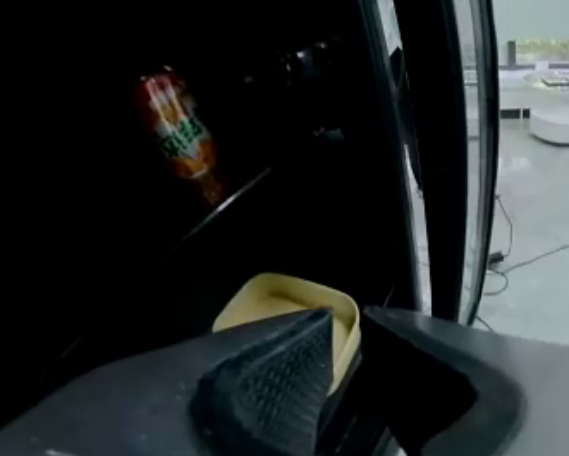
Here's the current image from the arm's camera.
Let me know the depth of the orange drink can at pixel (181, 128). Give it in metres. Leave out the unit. 0.229
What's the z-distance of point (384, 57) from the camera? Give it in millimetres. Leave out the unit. 173
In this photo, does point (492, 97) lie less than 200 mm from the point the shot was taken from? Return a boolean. false
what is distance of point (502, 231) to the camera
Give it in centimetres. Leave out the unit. 93.8
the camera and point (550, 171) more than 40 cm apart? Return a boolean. true
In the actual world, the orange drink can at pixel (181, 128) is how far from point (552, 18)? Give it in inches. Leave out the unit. 106.1
